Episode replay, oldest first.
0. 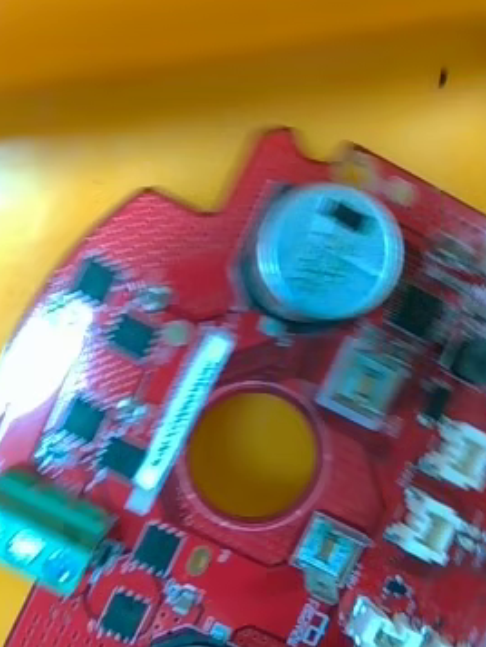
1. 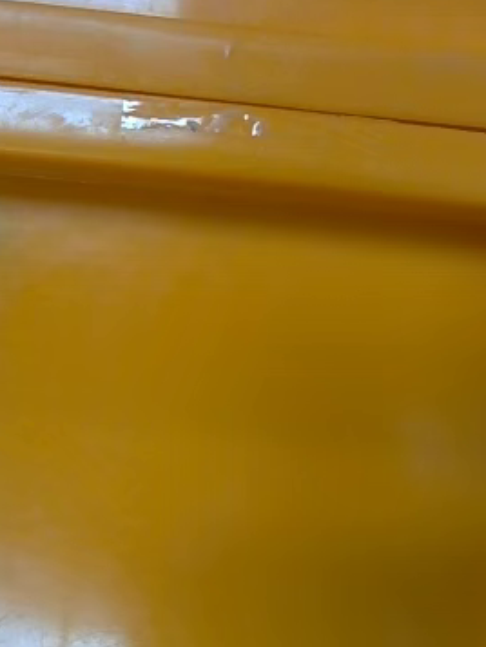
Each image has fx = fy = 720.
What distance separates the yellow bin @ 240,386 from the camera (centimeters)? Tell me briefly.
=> It's roughly 23.9 cm from the lens.
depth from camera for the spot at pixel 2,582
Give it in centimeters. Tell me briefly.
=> Close to 24.8 cm.
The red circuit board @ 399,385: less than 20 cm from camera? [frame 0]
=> yes
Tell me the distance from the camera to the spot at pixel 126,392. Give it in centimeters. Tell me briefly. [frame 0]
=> Estimated at 10.0 cm.
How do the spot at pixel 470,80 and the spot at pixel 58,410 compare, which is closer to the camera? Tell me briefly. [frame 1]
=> It's the spot at pixel 470,80.
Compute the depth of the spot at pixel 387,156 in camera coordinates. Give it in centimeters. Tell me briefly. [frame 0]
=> Roughly 11.5 cm from the viewpoint.
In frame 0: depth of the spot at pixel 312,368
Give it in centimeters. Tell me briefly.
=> Its depth is about 10.2 cm.
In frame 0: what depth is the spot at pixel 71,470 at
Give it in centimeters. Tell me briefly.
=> The camera is 9.9 cm from the spot at pixel 71,470.
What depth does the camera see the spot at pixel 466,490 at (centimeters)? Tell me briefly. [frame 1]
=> Depth: 24.9 cm.
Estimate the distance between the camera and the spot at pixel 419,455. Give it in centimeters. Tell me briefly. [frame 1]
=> About 24.6 cm from the camera.
